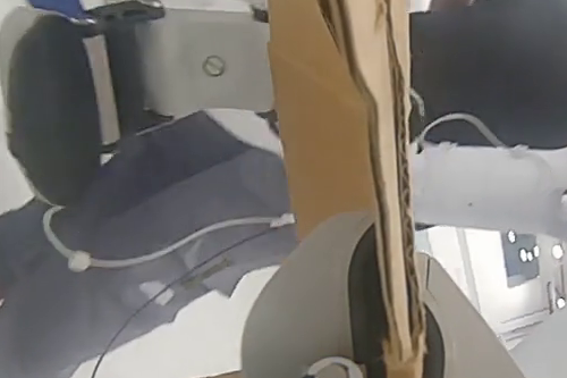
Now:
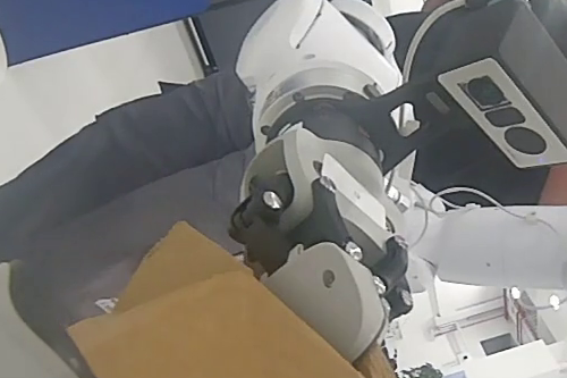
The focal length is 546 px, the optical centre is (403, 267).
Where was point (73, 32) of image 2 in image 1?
hidden
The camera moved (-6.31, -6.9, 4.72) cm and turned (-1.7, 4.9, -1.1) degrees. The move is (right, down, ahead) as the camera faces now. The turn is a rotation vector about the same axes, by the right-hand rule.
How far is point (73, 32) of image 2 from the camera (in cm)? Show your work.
In image 1: hidden, so can't triangulate
Estimated depth ≈ 52.8 cm
